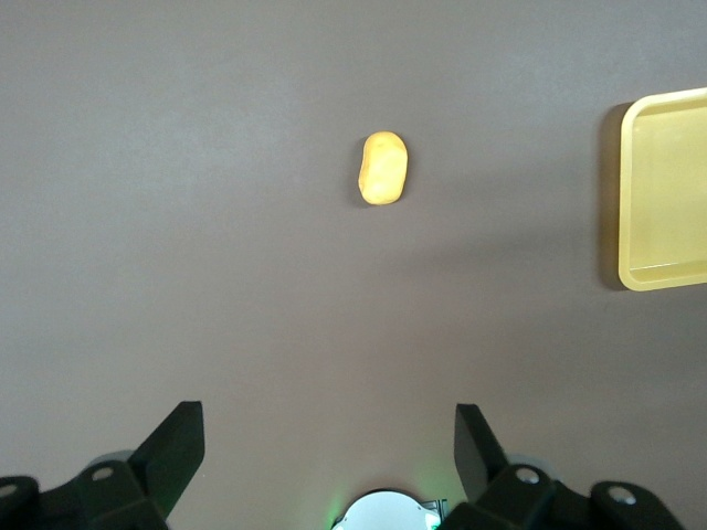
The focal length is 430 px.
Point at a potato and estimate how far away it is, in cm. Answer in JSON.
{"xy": [383, 169], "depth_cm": 53.5}
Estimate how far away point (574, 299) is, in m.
0.62
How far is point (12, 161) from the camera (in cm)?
57.8
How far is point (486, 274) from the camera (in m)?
0.61
